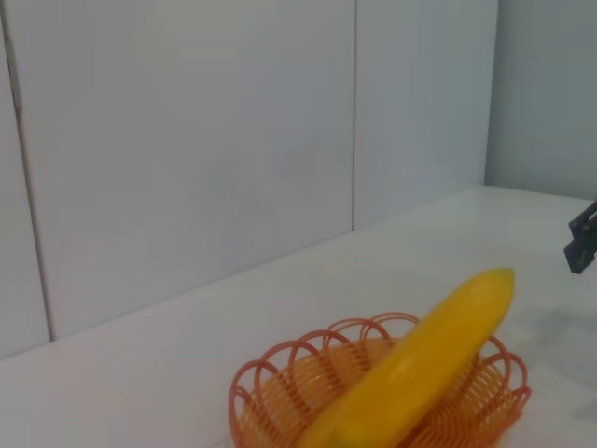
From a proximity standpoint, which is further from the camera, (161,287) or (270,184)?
(270,184)

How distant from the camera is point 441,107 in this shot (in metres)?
0.796

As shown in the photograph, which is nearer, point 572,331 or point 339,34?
point 572,331

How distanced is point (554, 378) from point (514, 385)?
3.2cm

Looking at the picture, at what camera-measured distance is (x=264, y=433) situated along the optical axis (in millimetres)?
293

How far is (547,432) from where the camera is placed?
1.099 feet

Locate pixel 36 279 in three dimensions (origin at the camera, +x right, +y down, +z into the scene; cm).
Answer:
(-19.0, 3.9, 42.7)

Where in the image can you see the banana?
(429, 364)

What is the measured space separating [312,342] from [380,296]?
0.156 meters

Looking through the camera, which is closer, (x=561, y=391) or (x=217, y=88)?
(x=561, y=391)

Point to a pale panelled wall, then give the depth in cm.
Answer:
(233, 139), 53.0 cm

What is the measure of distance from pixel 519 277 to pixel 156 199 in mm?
354

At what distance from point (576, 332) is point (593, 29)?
536 mm

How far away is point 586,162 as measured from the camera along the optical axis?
2.785 ft

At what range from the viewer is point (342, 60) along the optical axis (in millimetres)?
617

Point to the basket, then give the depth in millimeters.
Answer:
(281, 374), 320 millimeters

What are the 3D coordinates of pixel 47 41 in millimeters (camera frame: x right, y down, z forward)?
(-166, -126, 389)

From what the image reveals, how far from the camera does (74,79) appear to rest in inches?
16.11

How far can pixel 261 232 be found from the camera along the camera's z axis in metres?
0.590

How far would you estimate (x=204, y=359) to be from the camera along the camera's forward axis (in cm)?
42.1
